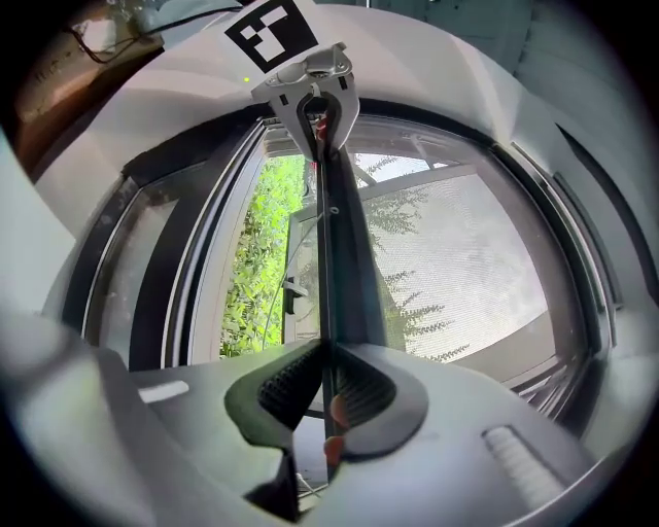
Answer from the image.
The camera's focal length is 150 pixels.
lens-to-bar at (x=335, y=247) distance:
5 inches
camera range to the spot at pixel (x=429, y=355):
11 inches
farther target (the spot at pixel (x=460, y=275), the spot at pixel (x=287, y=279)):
The spot at pixel (x=287, y=279)
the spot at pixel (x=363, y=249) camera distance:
5 inches
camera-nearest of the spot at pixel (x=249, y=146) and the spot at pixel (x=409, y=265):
The spot at pixel (x=249, y=146)
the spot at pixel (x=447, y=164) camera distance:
16 inches
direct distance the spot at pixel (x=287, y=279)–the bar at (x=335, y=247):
16 inches
